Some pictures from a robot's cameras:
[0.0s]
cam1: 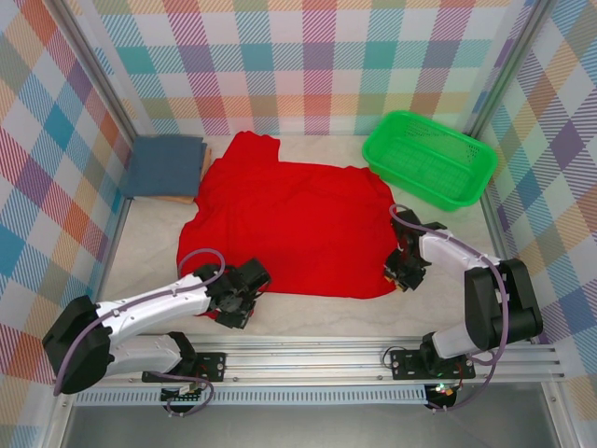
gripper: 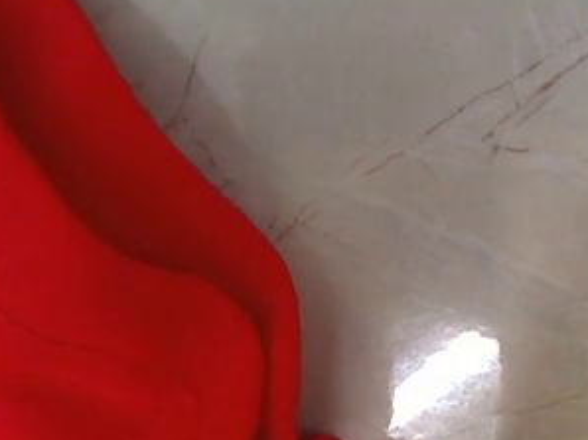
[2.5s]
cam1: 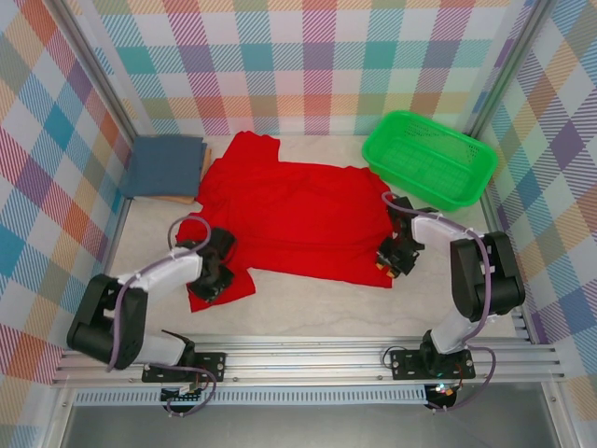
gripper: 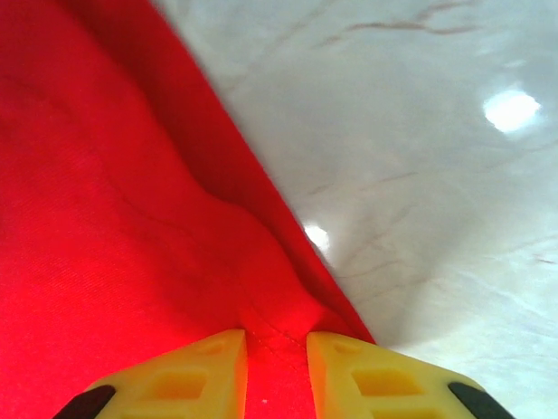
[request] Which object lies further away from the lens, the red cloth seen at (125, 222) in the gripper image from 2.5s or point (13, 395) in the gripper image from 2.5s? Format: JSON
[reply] {"answer": "point (13, 395) in the gripper image from 2.5s"}
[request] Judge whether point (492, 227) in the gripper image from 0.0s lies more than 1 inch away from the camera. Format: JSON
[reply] {"answer": true}
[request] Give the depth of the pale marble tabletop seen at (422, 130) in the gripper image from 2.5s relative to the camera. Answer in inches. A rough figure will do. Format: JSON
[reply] {"answer_in": 2}
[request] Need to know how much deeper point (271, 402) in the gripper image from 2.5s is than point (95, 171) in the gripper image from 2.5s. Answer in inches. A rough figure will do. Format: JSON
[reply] {"answer_in": 1}
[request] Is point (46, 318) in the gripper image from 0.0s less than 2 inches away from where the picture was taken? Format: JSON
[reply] {"answer": false}
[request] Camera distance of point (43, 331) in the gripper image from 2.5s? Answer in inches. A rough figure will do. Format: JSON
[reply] {"answer_in": 4}
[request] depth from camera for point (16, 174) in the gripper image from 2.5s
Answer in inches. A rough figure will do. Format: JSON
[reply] {"answer_in": 3}
